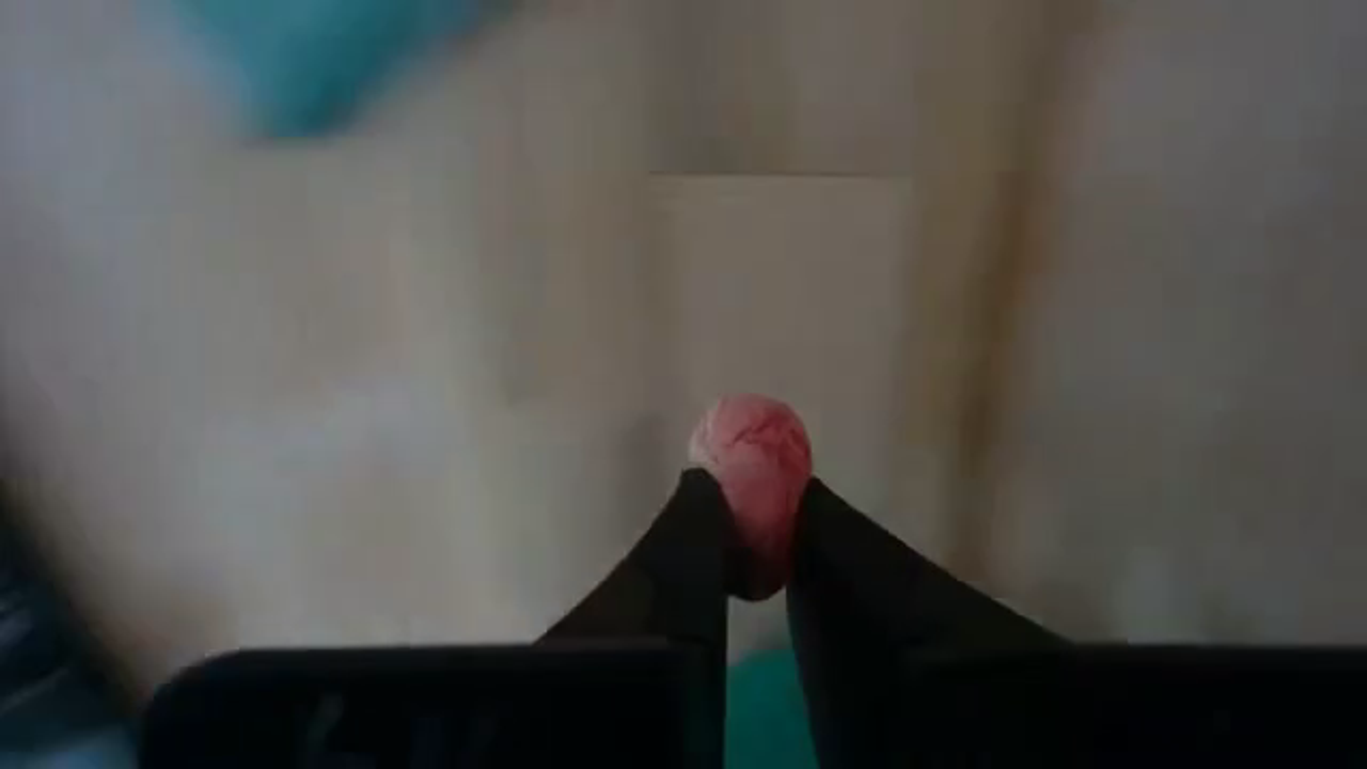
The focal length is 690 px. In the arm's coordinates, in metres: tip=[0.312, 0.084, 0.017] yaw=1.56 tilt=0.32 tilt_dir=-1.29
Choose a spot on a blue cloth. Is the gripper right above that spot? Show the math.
Blue cloth: pixel (315, 52)
Spot straight below the gripper: (787, 427)
Gap right in the image: about -0.083 m
Gap up in the image: about 0.067 m
Image right, in the arm's axes = (cos(yaw), sin(yaw)) = (cos(1.56), sin(1.56)) = (0.011, 1.000)
Image up, in the arm's axes = (-sin(yaw), cos(yaw)) = (-1.000, 0.011)
Move = gap right * image right + gap up * image up = -0.083 * (0.011, 1.000) + 0.067 * (-1.000, 0.011) = (-0.068, -0.082) m
Target = tip + move = (0.312, 0.084) + (-0.068, -0.082) = (0.244, 0.002) m
Distance to move = sqrt((-0.068)^2 + (-0.082)^2) = 0.107 m
Lined up (within 0.02 m)? 0.107 >= 0.02, so no
